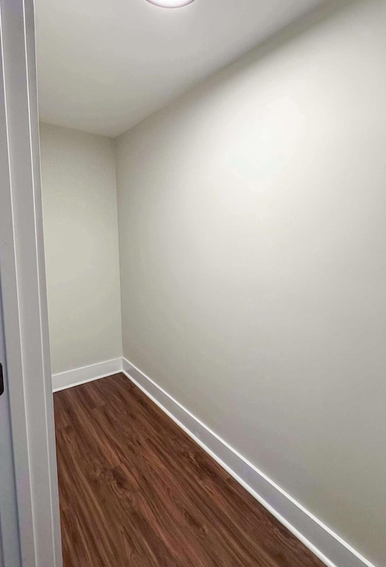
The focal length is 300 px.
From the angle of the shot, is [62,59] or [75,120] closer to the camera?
[62,59]

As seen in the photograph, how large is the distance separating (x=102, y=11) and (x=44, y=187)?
165cm

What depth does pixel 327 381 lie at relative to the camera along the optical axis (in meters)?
1.36

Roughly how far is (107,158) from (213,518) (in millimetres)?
2862

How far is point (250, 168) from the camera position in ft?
5.11

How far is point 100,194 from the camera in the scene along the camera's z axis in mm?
2831

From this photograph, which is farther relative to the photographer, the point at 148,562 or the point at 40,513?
the point at 148,562

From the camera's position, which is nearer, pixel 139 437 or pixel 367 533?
pixel 367 533

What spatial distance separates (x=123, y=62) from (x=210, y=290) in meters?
1.38

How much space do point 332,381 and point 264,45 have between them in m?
1.62

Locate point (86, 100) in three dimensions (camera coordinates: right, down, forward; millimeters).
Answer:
(-738, -1270, 2017)

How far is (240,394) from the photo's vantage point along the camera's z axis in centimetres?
182

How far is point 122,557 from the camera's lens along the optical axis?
4.69ft

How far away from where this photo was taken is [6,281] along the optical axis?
66 centimetres

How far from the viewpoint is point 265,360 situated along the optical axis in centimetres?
164

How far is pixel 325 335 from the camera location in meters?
1.35

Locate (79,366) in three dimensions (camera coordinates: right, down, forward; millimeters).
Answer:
(-1108, 798, 2974)

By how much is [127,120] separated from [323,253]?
196 cm

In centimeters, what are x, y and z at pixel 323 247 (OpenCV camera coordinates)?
(58, -16, 131)

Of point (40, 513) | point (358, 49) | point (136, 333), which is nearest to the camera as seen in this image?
point (40, 513)

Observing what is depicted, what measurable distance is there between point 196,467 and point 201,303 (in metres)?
1.03

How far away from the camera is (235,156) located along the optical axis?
163 centimetres

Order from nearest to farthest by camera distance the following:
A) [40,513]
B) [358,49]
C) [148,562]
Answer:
[40,513], [358,49], [148,562]
